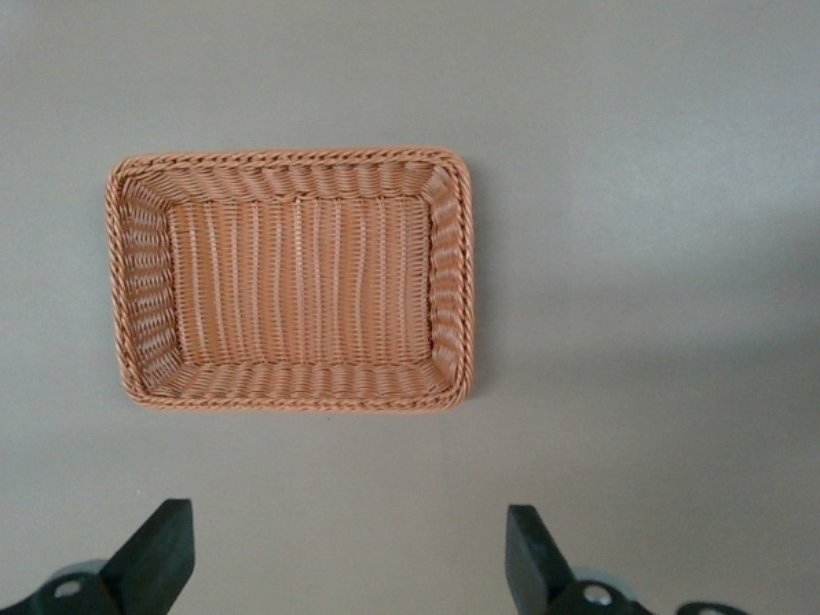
What two moves in the plane at right angles to the fingers would put the TCP in line with the brown wicker basket at (290, 156)? Give it in m. A rough figure will do.
=> Left by 0.08 m; up by 0.19 m
Forward distance along the tool axis, fingertips to the brown wicker basket at (290, 156)? Give it in m. A rough figure will do.
=> ~0.34 m
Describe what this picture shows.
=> An empty, rectangular, light brown woven basket sits on a smooth grey surface, with two dark gripper fingers at the bottom edge of the view.
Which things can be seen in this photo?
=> A woven basket and the two dark fingers of a gripper are in view over a plain grey surface.
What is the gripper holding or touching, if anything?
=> Nothing
